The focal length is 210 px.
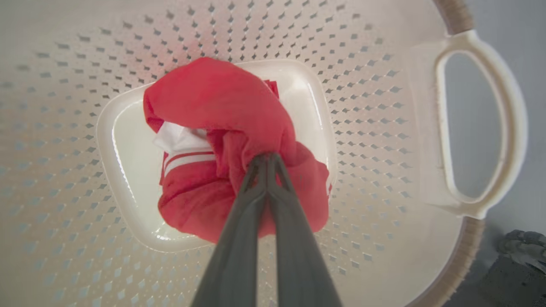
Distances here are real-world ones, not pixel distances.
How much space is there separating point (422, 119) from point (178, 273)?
0.257 m

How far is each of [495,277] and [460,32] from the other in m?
0.480

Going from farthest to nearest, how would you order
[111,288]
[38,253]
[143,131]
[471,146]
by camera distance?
1. [471,146]
2. [143,131]
3. [111,288]
4. [38,253]

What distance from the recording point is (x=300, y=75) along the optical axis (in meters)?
0.252

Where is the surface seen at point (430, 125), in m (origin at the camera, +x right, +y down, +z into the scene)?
(0.126, -0.019, 0.165)

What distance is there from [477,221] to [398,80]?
120 mm

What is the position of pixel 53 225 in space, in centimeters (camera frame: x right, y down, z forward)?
(-14.7, 5.2, 13.8)

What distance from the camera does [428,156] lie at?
17.1cm

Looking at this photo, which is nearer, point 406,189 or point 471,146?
point 406,189

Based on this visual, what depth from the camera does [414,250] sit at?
0.552ft

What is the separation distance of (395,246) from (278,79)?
0.205m

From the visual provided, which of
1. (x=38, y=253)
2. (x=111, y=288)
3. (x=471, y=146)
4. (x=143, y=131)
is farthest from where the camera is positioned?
(x=471, y=146)

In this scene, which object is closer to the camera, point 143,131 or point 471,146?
point 143,131

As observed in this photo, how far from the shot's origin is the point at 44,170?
137 millimetres

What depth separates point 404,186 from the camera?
19.6 cm

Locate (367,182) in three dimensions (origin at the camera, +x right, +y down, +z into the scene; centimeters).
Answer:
(10.8, 3.8, 23.8)

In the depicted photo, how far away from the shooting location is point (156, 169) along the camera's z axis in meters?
0.242

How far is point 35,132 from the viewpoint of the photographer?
0.131 metres

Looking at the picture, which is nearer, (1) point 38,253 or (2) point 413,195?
(1) point 38,253

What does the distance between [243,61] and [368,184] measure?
0.638 feet

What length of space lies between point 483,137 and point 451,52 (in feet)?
0.945

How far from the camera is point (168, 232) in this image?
0.243 metres

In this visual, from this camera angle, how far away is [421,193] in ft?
0.588
